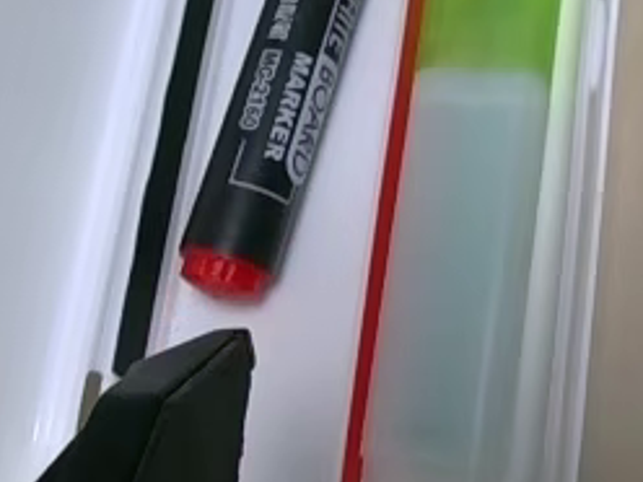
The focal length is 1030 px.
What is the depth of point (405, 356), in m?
0.184
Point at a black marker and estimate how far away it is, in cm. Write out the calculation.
Location: (263, 159)
Endpoints: (265, 6), (350, 35)
Apparent span = √((350 − 265)² + (35 − 6)²) = 90 px
Actual span ≈ 1.8 cm
Distance from the camera = focal length × actual span / apparent span = 1030 × 1.8 / 90 = 20.6 cm
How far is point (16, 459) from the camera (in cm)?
18.1
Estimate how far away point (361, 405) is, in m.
0.183
